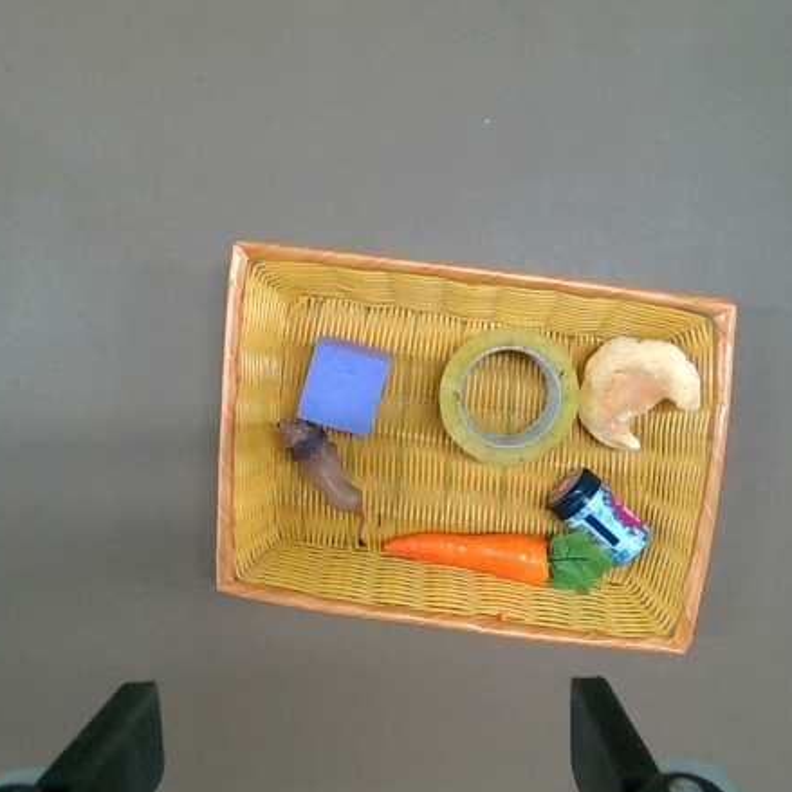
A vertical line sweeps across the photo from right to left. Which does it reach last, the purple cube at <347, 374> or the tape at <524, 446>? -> The purple cube
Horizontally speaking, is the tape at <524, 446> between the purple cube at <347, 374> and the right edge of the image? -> Yes
